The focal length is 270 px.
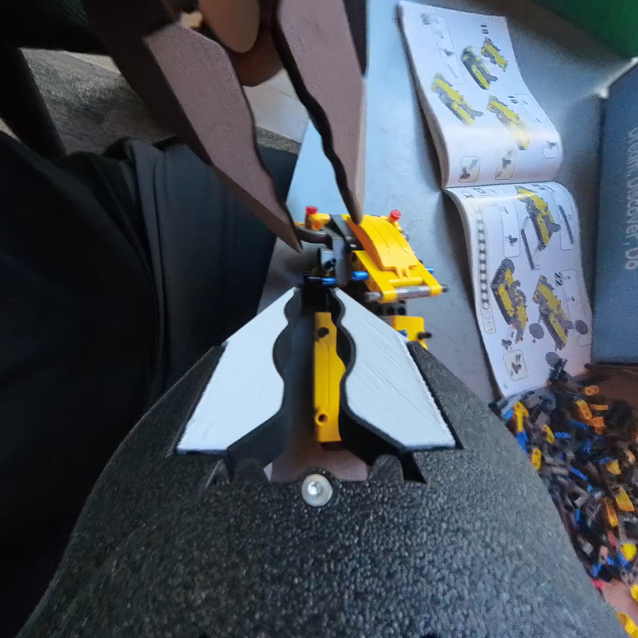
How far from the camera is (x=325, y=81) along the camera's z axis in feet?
0.362

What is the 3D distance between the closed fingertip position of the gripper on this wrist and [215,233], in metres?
0.171

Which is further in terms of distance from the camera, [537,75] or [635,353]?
[537,75]

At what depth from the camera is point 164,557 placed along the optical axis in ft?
0.141

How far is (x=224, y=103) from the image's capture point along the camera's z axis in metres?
0.108

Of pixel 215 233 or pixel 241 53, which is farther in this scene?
pixel 215 233

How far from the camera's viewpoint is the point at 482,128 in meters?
0.232

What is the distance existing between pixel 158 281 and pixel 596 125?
485mm

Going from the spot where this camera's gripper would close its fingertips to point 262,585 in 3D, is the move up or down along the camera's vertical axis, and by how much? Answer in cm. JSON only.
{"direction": "down", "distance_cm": 5.4}

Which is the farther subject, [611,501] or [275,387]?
[611,501]

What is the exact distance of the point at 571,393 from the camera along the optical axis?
0.740 ft

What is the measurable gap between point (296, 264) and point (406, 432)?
147mm

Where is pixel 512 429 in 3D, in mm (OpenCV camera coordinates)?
(151, 86, 209)

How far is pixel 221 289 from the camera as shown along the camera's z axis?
263 mm

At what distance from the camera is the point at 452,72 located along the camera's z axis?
248mm

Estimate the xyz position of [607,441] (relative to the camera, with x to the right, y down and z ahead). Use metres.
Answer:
(0.246, 0.105, 0.228)

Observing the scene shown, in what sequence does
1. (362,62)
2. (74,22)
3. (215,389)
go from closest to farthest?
(215,389) → (362,62) → (74,22)

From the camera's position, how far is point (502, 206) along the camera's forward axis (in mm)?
225

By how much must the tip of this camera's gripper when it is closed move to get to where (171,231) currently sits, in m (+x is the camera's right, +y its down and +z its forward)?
(-0.141, -0.071, 0.105)

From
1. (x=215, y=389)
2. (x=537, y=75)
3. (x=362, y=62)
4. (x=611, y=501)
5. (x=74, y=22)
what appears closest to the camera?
(x=215, y=389)

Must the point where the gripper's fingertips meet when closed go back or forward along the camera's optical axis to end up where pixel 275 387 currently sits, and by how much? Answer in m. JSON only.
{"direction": "back", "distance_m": 0.074}

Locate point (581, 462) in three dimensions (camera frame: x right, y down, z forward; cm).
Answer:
(21.6, 11.8, 22.0)

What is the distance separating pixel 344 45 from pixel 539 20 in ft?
1.219

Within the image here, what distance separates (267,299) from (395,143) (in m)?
0.175

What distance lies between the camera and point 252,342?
96 millimetres

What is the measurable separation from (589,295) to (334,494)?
0.330 meters

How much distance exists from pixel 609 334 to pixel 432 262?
17.1 centimetres
